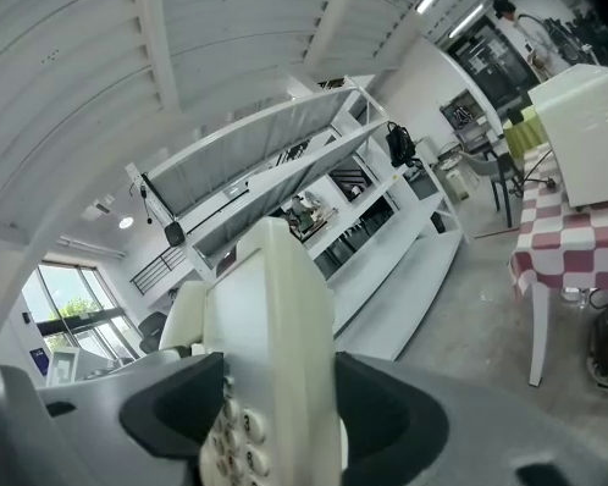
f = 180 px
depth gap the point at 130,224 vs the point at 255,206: 3.8 m
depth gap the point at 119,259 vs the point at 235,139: 4.2 m
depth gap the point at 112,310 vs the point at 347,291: 2.5 m
